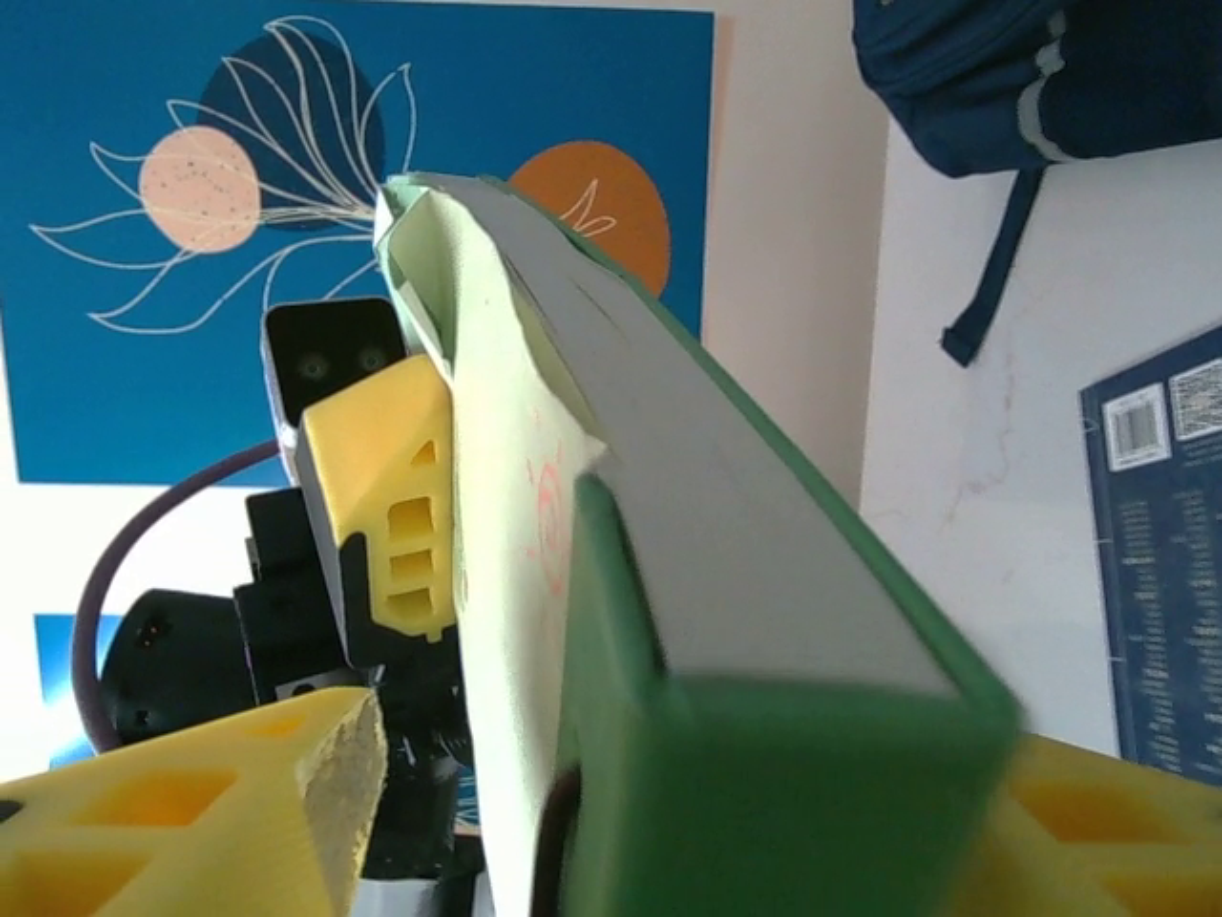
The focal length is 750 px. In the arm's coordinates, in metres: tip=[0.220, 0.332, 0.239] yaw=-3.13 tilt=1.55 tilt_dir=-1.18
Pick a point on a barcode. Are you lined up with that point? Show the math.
Barcode: at (1198, 386)
Where the gripper would land, going straight down: right of the picture
Gap right in the picture ≈ -0.083 m
Gap up in the picture ≈ 0.162 m
Picture right, in the arm's axes = (cos(yaw), sin(yaw)) = (cos(-3.13), sin(-3.13)) = (-1.000, -0.012)
Picture up, in the arm's axes = (-sin(yaw), cos(yaw)) = (0.012, -1.000)
Move = gap right × picture right + gap up × picture up = -0.083 × (-1.000, -0.012) + 0.162 × (0.012, -1.000) = (0.085, -0.161) m
Goal = tip + move = (0.220, 0.332) + (0.085, -0.161) = (0.305, 0.171) m
Length of the move = √(0.085² + (-0.161)²) = 0.182 m
Lined up (within 0.02 m)? 0.182 ≥ 0.02, so no
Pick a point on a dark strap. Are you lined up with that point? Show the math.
Dark strap: at (965, 335)
Where the gripper would land, going straight down: right of the picture
Gap right in the picture ≈ -0.184 m
Gap up in the picture ≈ 0.315 m
Picture right, in the arm's axes = (cos(yaw), sin(yaw)) = (cos(-3.13), sin(-3.13)) = (-1.000, -0.012)
Picture up, in the arm's axes = (-sin(yaw), cos(yaw)) = (0.012, -1.000)
Move = gap right × picture right + gap up × picture up = -0.184 × (-1.000, -0.012) + 0.315 × (0.012, -1.000) = (0.188, -0.313) m
Goal = tip + move = (0.220, 0.332) + (0.188, -0.313) = (0.408, 0.019) m
Length of the move = √(0.188² + (-0.313)²) = 0.365 m
Lined up (within 0.02 m)? 0.365 ≥ 0.02, so no
